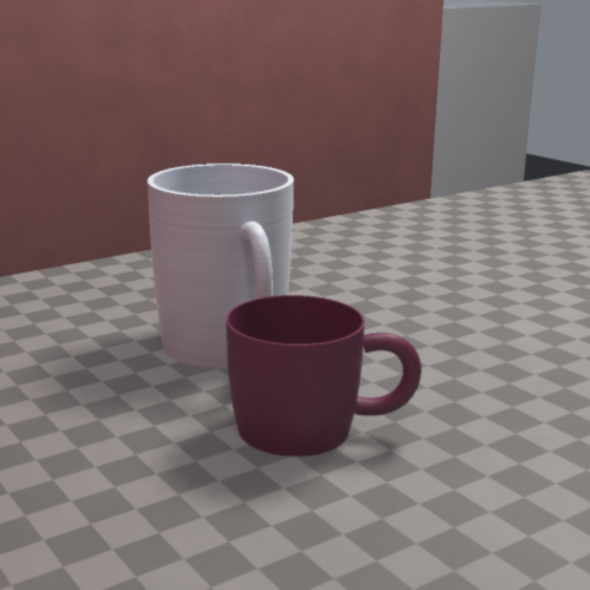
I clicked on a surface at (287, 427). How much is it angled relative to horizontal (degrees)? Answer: 82 degrees
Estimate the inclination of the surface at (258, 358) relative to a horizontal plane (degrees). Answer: 89 degrees
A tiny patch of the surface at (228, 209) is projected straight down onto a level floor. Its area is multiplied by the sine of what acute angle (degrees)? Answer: 0 degrees
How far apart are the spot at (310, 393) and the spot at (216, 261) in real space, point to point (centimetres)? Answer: 13 centimeters
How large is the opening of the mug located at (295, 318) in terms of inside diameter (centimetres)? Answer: 7 centimeters
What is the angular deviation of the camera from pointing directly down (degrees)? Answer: 70 degrees
